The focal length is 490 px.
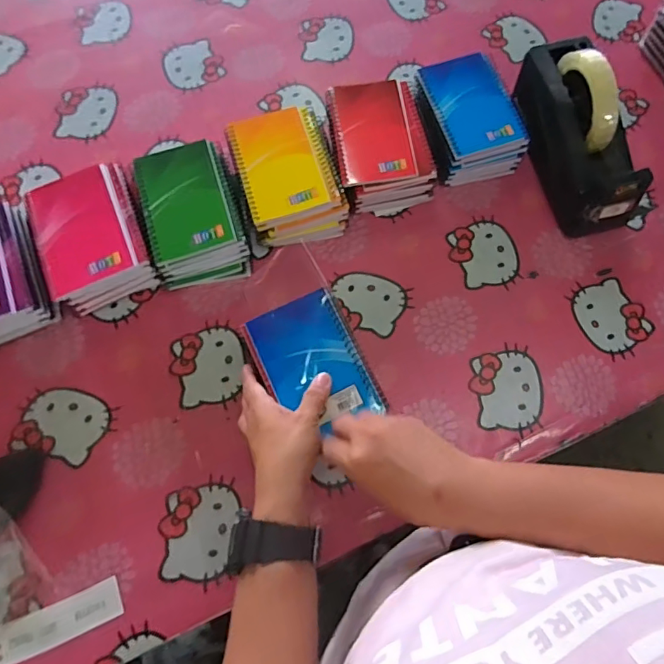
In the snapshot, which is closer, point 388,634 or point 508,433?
point 388,634

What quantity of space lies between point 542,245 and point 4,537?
0.597 meters

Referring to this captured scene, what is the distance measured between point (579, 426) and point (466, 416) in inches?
4.48

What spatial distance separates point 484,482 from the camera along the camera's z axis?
33.8 centimetres

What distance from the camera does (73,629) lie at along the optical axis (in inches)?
18.97

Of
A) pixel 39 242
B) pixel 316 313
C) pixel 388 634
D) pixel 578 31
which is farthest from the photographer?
pixel 578 31

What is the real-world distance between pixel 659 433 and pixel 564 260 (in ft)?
3.756

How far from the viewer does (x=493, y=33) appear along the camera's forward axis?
61.7cm

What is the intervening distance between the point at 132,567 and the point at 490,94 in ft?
1.945

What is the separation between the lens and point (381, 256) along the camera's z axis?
543mm

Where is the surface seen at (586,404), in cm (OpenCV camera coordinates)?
(26.1, 7.3, 48.0)

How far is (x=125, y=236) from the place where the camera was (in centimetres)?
52.0

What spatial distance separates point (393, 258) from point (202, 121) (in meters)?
0.299

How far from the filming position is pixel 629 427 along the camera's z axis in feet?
4.489

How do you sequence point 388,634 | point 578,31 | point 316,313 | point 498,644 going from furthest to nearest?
point 578,31
point 316,313
point 388,634
point 498,644

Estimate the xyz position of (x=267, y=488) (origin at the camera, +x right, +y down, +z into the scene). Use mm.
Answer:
(-44, 115, 390)

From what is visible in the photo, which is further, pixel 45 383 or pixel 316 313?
pixel 45 383

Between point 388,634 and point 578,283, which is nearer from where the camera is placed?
point 388,634

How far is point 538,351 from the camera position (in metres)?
0.498

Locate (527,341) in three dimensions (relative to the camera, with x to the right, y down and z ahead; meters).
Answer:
(0.210, 0.009, 0.502)

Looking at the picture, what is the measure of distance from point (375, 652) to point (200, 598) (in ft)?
0.832

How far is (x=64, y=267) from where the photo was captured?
0.511 meters

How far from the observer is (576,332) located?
0.502m
